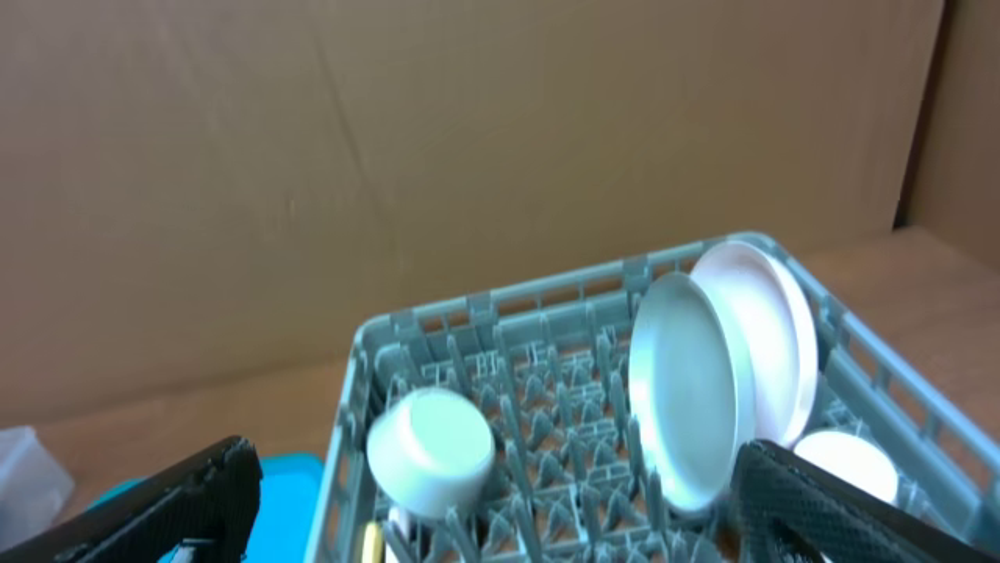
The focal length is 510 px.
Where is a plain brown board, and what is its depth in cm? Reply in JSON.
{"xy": [297, 164], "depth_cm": 58.9}
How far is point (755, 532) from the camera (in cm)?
8.9
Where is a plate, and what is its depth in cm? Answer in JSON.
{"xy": [689, 357], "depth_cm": 41.9}
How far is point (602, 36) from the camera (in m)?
0.534
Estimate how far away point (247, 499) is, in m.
0.092
